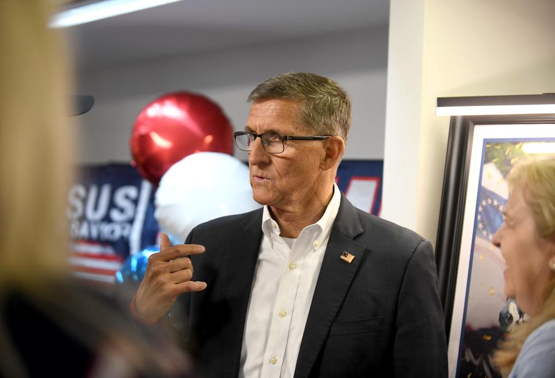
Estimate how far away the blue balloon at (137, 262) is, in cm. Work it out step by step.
Opposite edges: (153, 245), (123, 283)
True span: about 21.6 cm
Apparent span = sqrt((153 - 123)^2 + (283 - 245)^2) = 48 px
Focal length: about 590 px
Distance = focal length * true span / apparent span = 590 * 21.6 / 48 = 265.5 cm
